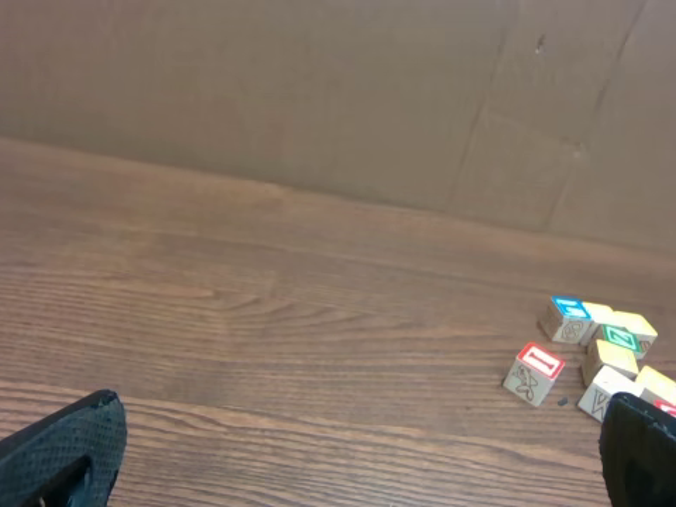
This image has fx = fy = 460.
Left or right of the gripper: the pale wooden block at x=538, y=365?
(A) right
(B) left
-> A
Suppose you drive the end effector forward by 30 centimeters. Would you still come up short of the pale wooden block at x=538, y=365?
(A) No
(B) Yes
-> A
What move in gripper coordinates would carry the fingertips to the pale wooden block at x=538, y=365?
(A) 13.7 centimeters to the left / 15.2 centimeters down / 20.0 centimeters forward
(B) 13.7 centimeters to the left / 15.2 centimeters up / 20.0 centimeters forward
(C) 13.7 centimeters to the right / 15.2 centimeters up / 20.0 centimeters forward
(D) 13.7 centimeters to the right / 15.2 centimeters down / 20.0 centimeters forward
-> D
